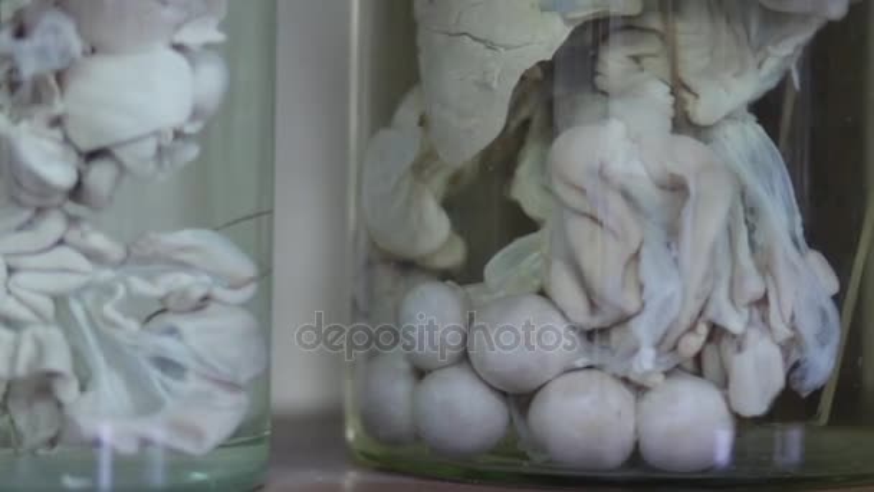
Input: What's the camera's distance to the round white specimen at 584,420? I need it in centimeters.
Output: It's about 58 centimeters away.
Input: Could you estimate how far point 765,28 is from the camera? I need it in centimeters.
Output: It's about 61 centimeters away.
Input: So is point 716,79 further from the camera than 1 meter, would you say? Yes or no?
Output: no
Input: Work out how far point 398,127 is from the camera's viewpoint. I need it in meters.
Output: It's about 0.65 meters away.
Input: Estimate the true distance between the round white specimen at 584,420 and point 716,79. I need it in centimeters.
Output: My estimate is 11 centimeters.
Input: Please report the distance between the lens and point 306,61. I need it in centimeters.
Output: Roughly 73 centimeters.
